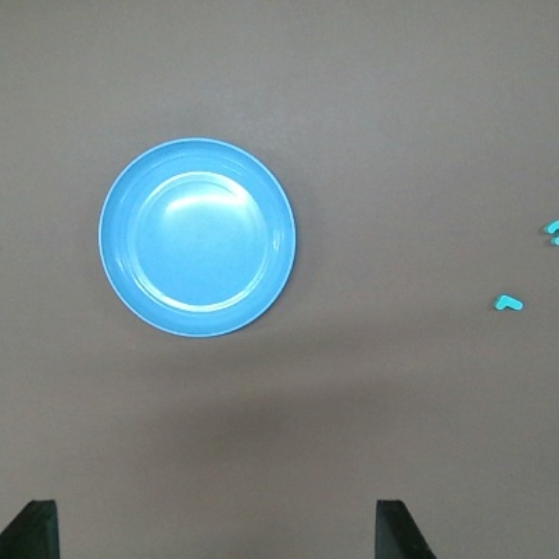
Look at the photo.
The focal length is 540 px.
sideways offset of the blue plate at pixel (196, 237) from fingertips = 4.9 cm to the left.
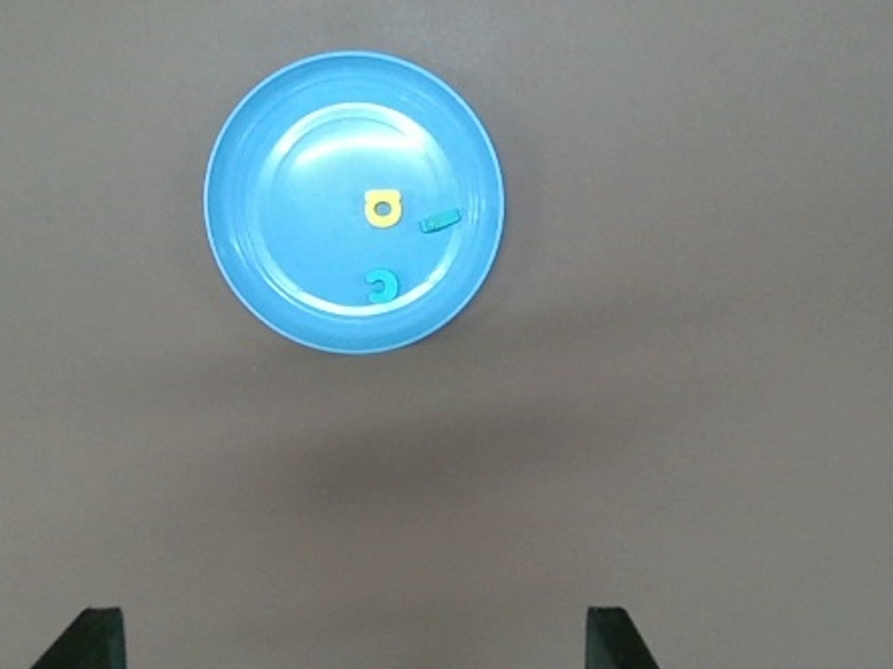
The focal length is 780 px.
sideways offset of the blue plate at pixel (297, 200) from fingertips = 6.5 cm to the left.
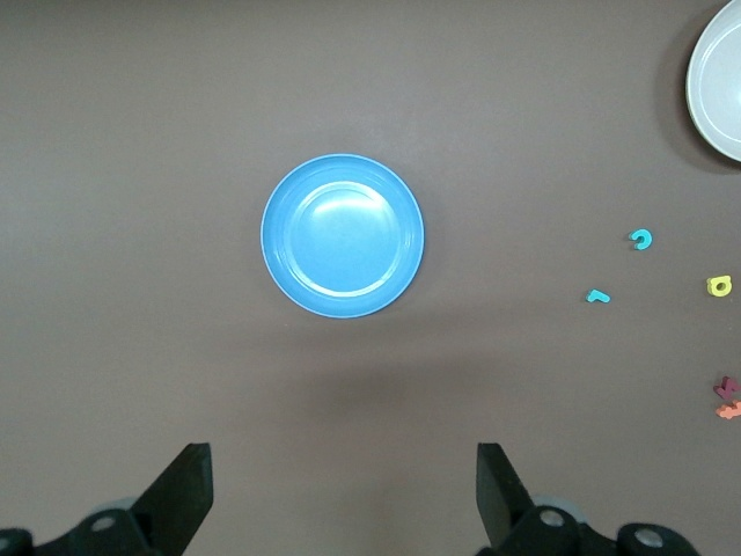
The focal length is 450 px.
sideways offset of the blue plate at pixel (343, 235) from fingertips = 2.9 cm to the left.
